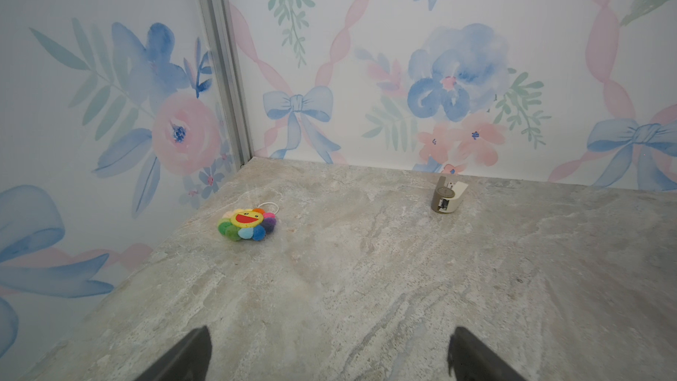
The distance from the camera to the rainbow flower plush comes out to 30.7 cm.
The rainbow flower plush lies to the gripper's left.
